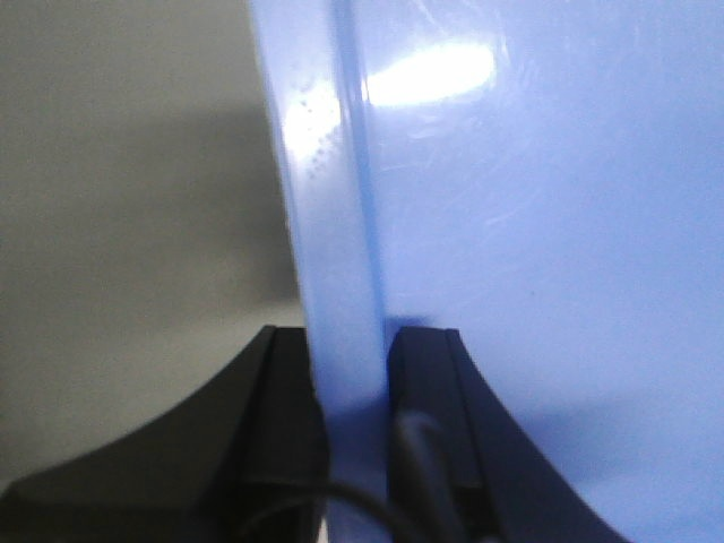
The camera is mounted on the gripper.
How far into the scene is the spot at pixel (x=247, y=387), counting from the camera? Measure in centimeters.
The spot at pixel (x=247, y=387) lies at roughly 9 cm from the camera.
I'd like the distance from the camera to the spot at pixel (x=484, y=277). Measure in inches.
Seen from the camera, the spot at pixel (x=484, y=277) lies at a depth of 5 in.
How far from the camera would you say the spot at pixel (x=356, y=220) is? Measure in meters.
The spot at pixel (x=356, y=220) is at a depth of 0.09 m.
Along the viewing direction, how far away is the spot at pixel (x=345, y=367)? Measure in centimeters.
The range from the camera to the spot at pixel (x=345, y=367) is 9 cm.
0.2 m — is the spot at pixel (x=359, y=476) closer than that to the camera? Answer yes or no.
Yes
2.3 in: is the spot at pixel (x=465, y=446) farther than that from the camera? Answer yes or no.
Yes
